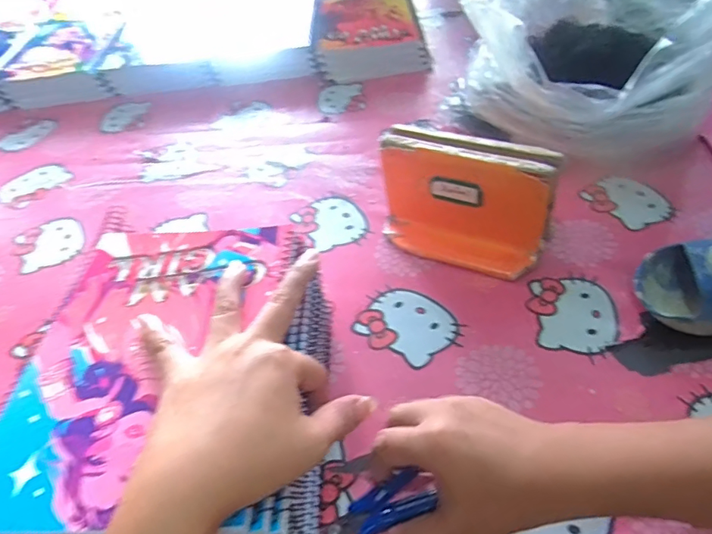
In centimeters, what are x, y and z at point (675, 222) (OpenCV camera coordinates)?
(31.9, -4.5, 46.4)

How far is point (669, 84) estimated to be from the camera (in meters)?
0.477

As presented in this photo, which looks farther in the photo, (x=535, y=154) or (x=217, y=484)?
(x=535, y=154)

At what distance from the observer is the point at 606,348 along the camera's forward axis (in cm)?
39.6

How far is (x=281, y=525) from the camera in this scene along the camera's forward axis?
0.864 ft

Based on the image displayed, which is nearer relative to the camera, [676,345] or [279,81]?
[676,345]

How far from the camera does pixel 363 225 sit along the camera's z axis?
20.90 inches

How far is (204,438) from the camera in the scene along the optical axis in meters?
0.228

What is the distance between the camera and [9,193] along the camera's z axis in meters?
0.651

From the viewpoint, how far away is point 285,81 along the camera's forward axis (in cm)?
73.9

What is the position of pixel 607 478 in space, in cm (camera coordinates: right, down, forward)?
(13.9, 11.6, 26.8)

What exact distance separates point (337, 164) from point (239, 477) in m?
0.436

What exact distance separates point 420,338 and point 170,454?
0.820 feet

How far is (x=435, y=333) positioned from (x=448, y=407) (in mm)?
142

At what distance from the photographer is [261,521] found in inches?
9.96

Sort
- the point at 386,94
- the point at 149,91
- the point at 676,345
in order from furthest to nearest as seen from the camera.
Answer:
the point at 149,91, the point at 386,94, the point at 676,345

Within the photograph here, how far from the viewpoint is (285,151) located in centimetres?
63.8

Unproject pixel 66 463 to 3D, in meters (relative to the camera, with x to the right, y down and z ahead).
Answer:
(-0.150, 0.102, 0.273)

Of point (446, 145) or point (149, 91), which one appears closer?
point (446, 145)

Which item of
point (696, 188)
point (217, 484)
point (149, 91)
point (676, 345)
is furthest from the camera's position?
point (149, 91)

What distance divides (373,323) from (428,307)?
0.175ft

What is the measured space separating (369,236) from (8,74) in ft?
2.157

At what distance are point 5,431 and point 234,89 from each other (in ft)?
1.933
